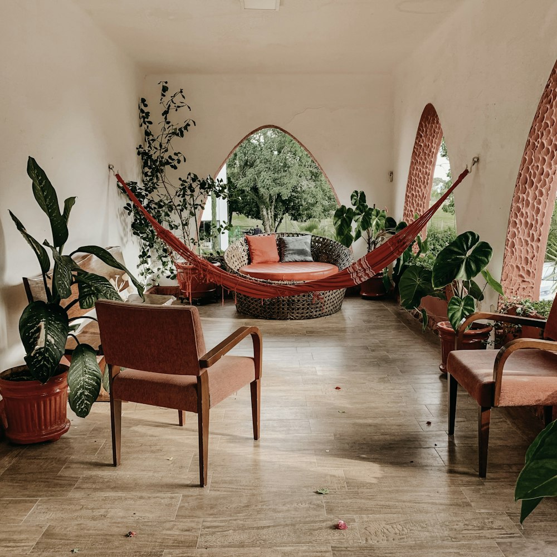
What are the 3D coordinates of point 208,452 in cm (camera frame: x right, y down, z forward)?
(-29, 72, 225)

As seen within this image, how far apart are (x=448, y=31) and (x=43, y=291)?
332 centimetres

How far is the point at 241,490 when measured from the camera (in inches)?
80.4

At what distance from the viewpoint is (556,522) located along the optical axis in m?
1.81

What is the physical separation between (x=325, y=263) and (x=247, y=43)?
2.17 meters

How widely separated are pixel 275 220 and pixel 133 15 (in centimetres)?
512

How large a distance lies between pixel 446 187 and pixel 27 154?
453cm

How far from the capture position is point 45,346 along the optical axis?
7.30 feet

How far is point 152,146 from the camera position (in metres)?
5.60

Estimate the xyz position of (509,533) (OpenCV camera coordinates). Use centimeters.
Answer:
(75, 83, 176)

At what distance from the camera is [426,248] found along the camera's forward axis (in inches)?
154

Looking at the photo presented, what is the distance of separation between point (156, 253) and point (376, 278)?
2335mm

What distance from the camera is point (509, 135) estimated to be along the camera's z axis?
3.04 m

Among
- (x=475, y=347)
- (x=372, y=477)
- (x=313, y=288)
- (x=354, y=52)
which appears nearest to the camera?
(x=372, y=477)

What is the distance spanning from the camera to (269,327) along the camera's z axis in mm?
4527

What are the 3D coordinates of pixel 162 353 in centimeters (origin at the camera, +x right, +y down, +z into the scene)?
(-43, 28, 203)

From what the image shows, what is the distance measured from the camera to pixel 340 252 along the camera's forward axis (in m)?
5.32

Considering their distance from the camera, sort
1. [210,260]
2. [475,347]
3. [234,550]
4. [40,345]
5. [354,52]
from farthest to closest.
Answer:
[210,260], [354,52], [475,347], [40,345], [234,550]

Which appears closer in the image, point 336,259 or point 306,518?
point 306,518

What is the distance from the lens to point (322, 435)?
2512mm

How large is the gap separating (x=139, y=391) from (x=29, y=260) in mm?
1202

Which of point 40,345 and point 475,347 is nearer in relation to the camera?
point 40,345

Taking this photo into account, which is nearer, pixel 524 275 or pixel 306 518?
pixel 306 518
